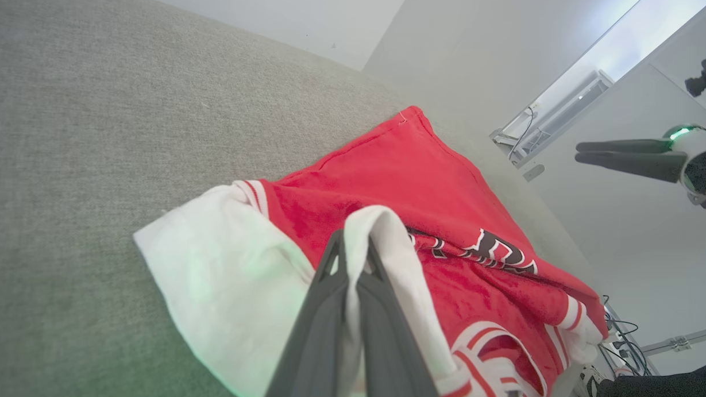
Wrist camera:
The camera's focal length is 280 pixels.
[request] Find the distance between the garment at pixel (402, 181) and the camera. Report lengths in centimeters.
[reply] approx. 26 cm
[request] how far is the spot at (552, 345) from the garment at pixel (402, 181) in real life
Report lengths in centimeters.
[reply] approx. 20 cm
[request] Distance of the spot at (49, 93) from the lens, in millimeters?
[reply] approx. 136 mm
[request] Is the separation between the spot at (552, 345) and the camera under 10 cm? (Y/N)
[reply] N
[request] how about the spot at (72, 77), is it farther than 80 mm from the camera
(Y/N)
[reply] Y
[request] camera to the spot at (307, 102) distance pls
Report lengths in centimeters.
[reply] approx. 26 cm
